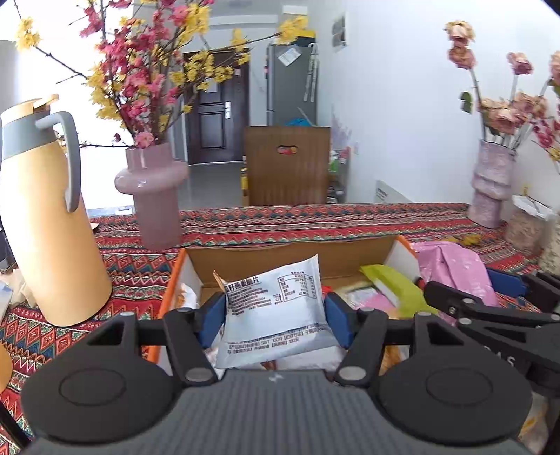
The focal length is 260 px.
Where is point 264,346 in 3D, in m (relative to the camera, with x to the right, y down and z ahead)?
(-0.008, 0.063, 0.130)

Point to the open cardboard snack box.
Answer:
(291, 256)

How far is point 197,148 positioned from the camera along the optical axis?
175.55 inches

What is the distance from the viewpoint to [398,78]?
1168 mm

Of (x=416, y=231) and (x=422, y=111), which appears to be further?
(x=422, y=111)

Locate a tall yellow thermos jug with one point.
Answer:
[45,224]

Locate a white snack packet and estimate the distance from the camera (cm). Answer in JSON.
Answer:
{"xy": [273, 308], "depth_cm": 14.0}

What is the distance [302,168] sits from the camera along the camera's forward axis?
1.17 metres

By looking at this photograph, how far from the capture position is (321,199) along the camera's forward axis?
1244 mm

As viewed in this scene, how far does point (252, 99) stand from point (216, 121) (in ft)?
2.52

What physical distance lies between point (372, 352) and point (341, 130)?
2304mm

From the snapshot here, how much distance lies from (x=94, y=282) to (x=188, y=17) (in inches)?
17.02

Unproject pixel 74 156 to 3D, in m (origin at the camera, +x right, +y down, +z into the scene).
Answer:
(-0.230, -0.081, 0.219)

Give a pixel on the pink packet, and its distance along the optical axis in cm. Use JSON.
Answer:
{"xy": [452, 266], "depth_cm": 17.0}

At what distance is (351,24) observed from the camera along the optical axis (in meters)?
1.54

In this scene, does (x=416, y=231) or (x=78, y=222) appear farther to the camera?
(x=416, y=231)

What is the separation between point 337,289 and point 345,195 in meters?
1.87

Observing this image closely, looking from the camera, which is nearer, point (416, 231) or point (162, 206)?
point (162, 206)

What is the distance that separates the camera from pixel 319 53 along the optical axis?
7.961 ft

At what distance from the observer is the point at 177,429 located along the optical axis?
0.04 m

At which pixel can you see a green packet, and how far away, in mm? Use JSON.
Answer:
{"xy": [392, 284], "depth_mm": 291}

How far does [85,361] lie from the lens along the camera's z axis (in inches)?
1.99
